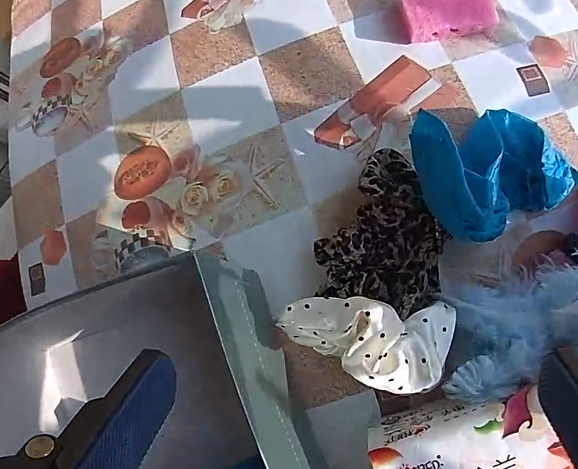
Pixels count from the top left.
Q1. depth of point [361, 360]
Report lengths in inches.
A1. 7.8 inches.

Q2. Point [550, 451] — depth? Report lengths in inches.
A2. 6.9 inches.

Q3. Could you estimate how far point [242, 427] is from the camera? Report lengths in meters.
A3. 0.274 meters.

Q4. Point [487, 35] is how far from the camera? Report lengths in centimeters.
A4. 28.0 centimeters.

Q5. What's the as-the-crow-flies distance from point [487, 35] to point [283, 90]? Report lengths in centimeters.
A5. 16.2 centimeters.

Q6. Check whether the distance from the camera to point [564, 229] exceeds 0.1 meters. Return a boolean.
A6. True

